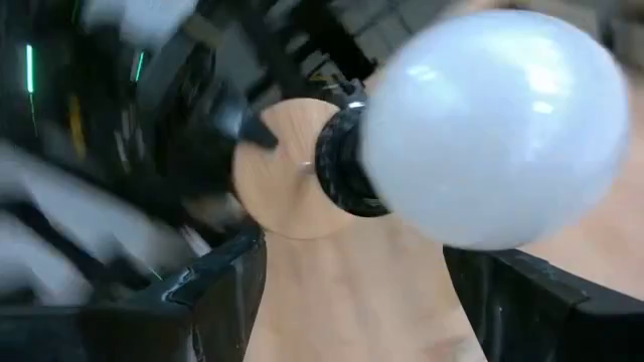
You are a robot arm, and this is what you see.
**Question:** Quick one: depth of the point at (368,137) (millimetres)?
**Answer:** 83

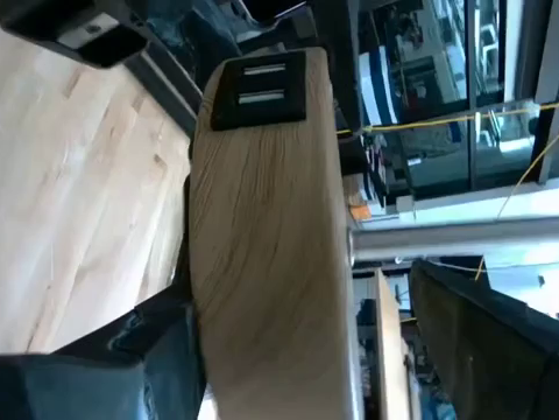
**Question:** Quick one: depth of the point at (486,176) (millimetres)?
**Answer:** 4019

